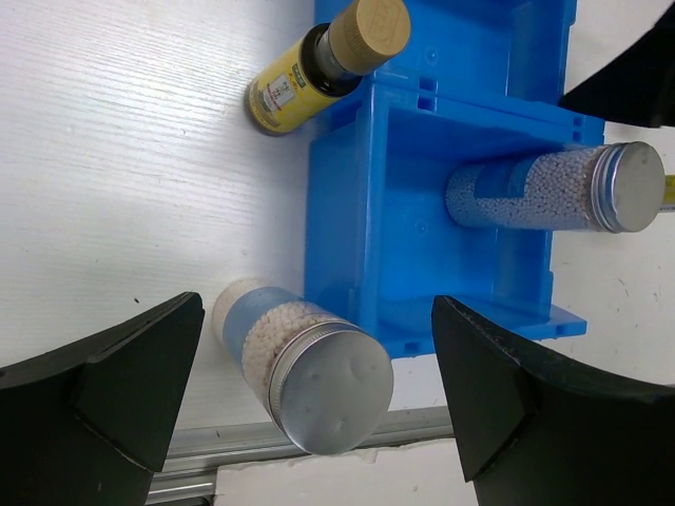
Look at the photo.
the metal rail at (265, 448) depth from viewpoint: 0.330m
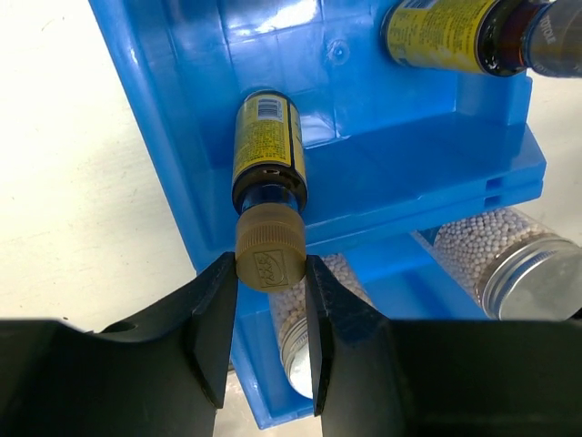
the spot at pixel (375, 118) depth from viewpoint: 0.279m
